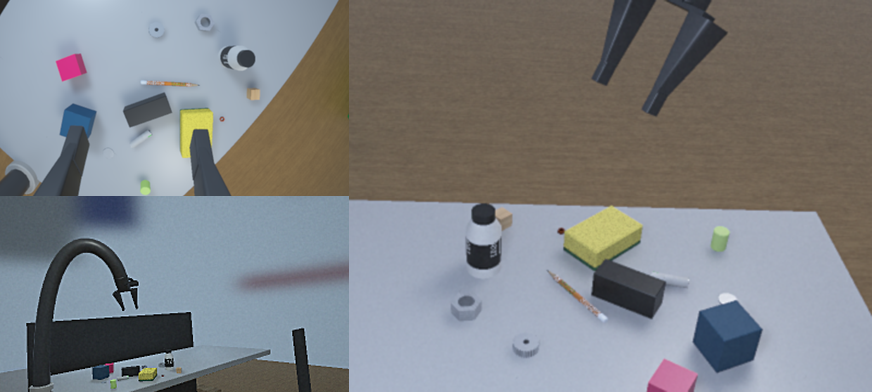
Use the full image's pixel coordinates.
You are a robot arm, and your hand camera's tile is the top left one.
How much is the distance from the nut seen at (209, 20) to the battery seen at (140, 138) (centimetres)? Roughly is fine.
About 27 centimetres
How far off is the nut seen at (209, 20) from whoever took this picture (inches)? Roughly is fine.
About 16 inches
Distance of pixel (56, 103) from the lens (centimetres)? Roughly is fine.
About 42 centimetres
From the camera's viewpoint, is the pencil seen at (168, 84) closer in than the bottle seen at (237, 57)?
No
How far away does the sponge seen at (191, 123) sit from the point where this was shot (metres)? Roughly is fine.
About 0.43 metres
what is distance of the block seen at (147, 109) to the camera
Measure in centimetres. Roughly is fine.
About 40 centimetres
